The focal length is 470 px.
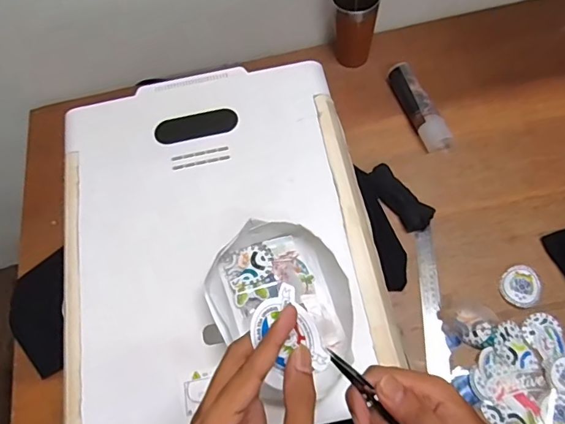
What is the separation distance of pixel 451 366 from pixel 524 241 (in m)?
0.24

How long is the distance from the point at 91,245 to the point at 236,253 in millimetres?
197

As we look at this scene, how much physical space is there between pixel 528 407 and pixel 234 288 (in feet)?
1.46

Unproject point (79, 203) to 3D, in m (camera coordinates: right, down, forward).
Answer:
(-0.281, -0.011, 0.648)

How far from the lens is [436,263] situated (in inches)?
29.39

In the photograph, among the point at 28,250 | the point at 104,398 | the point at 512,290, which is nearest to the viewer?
the point at 104,398

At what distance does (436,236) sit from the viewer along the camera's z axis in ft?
2.50

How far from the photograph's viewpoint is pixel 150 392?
543mm

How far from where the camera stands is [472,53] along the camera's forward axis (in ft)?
2.99

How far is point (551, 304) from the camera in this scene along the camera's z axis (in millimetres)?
702

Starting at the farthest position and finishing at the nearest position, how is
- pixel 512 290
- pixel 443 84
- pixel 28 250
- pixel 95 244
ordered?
pixel 443 84
pixel 28 250
pixel 512 290
pixel 95 244

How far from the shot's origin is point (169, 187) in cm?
64.8

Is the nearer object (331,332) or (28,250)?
(331,332)

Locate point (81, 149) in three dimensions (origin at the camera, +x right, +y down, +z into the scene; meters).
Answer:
(-0.294, -0.091, 0.683)

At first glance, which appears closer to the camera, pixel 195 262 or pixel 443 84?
pixel 195 262

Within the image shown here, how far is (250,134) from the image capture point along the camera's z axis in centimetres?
66.8

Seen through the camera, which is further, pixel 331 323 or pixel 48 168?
pixel 48 168

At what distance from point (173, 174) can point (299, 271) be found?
0.752 ft

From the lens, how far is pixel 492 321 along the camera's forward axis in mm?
686

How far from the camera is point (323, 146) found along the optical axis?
2.138 feet

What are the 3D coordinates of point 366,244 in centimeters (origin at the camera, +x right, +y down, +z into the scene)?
(10.7, 4.1, 59.8)

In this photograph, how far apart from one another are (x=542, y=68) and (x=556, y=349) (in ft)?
1.73

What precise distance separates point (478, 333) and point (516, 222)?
0.21 m
